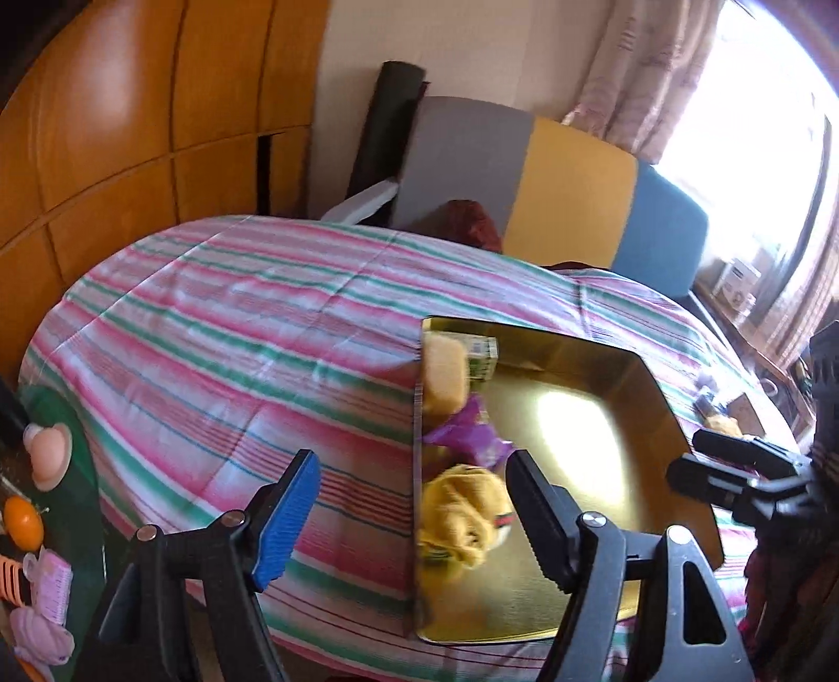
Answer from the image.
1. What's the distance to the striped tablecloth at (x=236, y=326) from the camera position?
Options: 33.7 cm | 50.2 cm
33.7 cm
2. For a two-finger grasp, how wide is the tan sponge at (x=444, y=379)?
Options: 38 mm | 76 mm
38 mm
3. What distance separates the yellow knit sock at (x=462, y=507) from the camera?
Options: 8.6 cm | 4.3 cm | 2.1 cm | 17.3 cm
17.3 cm
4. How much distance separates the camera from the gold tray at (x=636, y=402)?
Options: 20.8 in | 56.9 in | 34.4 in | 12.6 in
12.6 in
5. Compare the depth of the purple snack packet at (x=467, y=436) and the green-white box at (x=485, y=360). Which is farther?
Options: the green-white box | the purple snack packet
the green-white box
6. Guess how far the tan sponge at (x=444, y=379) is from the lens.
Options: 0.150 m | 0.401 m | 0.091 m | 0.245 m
0.245 m
